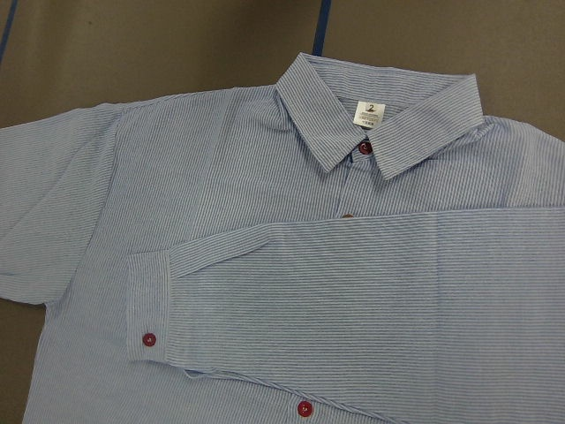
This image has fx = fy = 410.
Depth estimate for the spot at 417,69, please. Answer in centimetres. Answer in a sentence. The image puts the spot at 417,69 at a depth of 38.6 cm.
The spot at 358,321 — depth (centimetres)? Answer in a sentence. The distance between the lens and the spot at 358,321 is 35.5 cm.
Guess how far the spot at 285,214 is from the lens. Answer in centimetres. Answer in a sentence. The image puts the spot at 285,214 at a depth of 38.8 cm.
